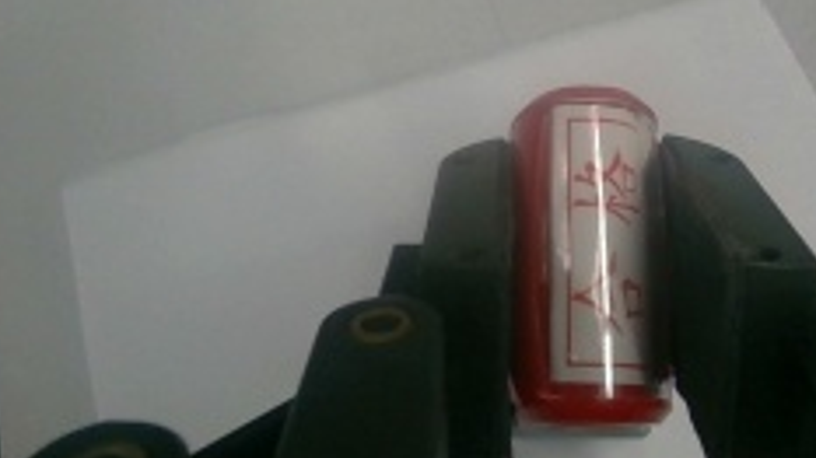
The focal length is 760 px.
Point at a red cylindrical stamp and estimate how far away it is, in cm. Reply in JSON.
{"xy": [586, 361], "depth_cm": 8.4}
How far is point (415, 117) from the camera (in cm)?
15.1
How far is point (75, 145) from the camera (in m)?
0.147
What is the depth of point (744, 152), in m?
0.151
